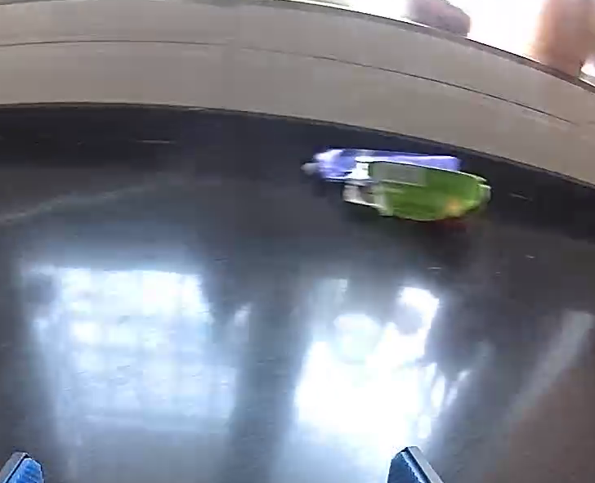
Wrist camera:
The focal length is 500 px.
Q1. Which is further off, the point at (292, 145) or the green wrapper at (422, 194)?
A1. point at (292, 145)

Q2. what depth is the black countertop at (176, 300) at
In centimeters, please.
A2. 31.1

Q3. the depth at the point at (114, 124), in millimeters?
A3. 528

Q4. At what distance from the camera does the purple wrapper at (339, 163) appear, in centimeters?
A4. 49.8

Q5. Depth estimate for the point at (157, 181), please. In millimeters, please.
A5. 457

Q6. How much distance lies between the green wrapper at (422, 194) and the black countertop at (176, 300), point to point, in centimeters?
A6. 24.9

